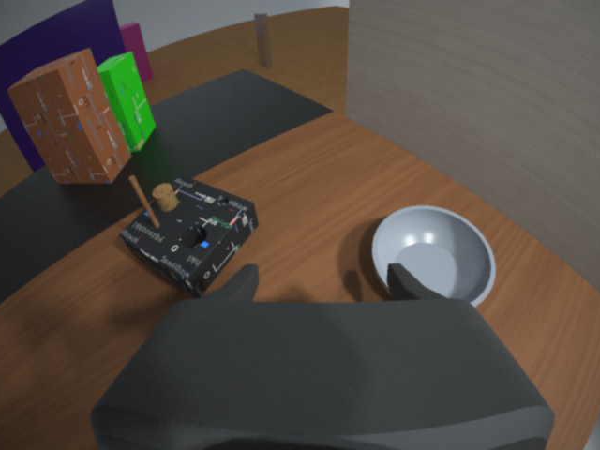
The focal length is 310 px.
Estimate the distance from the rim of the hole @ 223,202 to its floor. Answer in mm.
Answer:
~5 millimetres
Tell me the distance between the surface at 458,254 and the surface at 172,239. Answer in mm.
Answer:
~218 millimetres
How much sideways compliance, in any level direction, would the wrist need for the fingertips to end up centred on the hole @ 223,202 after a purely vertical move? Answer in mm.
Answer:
~111 millimetres
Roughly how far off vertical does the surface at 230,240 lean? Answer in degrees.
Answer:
~0°
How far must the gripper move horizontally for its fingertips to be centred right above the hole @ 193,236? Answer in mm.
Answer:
~103 millimetres
